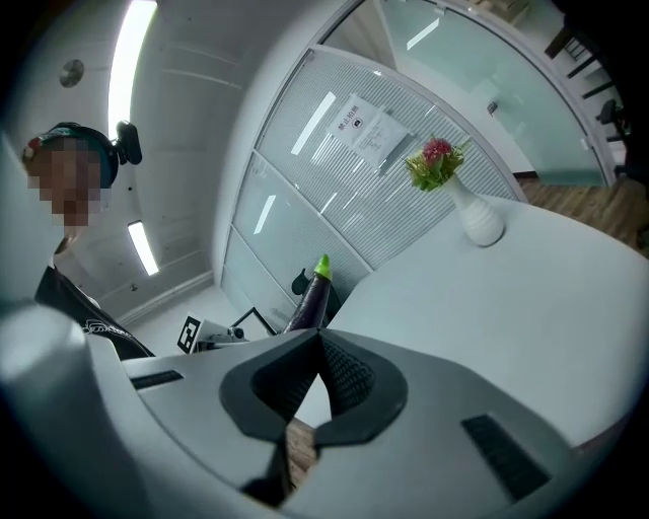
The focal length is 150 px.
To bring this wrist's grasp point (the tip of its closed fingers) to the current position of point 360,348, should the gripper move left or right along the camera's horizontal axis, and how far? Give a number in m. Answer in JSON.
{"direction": "right", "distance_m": 0.027}

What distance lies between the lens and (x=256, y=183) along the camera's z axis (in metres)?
1.483

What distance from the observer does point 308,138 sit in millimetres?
1023

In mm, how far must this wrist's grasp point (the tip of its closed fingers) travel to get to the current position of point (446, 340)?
284

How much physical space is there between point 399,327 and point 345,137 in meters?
1.133

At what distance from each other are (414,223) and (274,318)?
94.48 inches

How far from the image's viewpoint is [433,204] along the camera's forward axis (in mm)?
792

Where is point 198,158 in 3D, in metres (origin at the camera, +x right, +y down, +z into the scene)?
(-2.047, -1.595, 1.827)

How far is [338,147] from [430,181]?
880 millimetres

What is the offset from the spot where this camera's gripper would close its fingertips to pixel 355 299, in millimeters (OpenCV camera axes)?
(203, 217, 824)

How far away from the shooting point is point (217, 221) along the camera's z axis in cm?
221.2

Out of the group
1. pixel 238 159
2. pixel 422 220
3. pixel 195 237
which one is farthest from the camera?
pixel 195 237

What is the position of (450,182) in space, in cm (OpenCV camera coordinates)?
(30.9, -18.0, 29.1)

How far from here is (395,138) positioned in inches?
29.51

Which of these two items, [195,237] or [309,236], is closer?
[309,236]

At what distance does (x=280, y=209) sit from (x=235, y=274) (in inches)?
70.32

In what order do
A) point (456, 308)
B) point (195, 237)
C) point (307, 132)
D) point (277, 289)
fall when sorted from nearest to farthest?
point (456, 308)
point (307, 132)
point (277, 289)
point (195, 237)

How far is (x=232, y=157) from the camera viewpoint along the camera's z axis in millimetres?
1517

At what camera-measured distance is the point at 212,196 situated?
2054 millimetres

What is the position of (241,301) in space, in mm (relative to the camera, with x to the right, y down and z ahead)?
(-1697, 932, 2886)

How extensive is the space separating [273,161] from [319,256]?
1004 mm

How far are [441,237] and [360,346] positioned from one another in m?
0.733

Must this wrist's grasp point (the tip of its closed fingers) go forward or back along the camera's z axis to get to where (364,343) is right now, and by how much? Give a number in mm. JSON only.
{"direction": "back", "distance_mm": 24}

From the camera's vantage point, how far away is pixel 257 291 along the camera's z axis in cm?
231.7

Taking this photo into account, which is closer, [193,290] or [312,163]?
[312,163]

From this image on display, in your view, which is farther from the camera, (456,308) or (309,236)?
(309,236)

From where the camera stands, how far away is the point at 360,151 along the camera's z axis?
88.7cm
